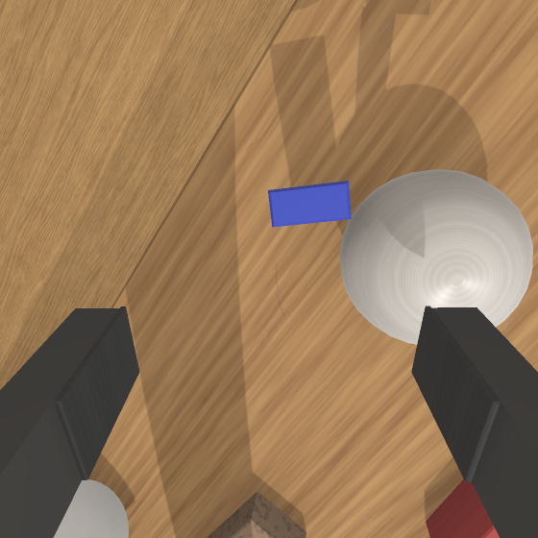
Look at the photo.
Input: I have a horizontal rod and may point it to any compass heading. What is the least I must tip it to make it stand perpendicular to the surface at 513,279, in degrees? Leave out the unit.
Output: 54
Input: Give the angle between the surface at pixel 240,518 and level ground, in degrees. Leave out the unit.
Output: 90
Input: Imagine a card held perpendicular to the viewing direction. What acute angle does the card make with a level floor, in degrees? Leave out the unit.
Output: 16
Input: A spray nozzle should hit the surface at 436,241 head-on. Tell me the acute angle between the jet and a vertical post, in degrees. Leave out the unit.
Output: 23
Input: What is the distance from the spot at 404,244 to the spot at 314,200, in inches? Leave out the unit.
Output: 1.3
